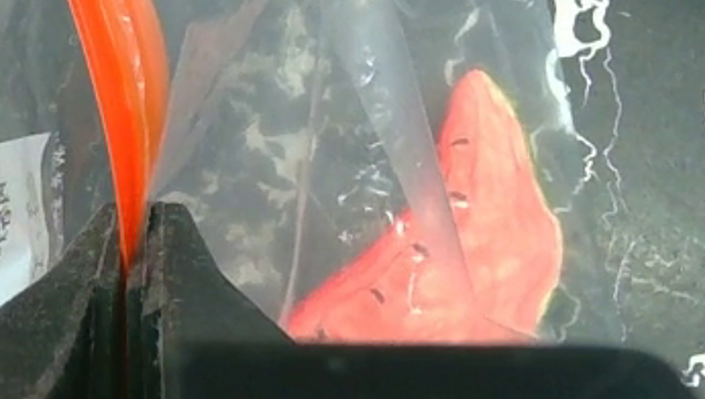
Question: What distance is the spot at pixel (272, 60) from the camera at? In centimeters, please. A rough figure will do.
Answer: The distance from the camera to the spot at pixel (272, 60) is 36 cm.

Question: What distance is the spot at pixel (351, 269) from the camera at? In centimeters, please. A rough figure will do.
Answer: The distance from the camera to the spot at pixel (351, 269) is 34 cm.

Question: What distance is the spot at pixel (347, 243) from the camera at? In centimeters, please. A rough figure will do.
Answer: The distance from the camera to the spot at pixel (347, 243) is 34 cm.

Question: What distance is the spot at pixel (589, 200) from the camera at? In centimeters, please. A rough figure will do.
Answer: The distance from the camera to the spot at pixel (589, 200) is 34 cm.

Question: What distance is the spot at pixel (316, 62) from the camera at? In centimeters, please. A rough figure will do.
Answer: The distance from the camera to the spot at pixel (316, 62) is 36 cm.

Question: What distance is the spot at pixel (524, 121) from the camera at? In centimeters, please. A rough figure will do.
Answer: The distance from the camera to the spot at pixel (524, 121) is 34 cm.

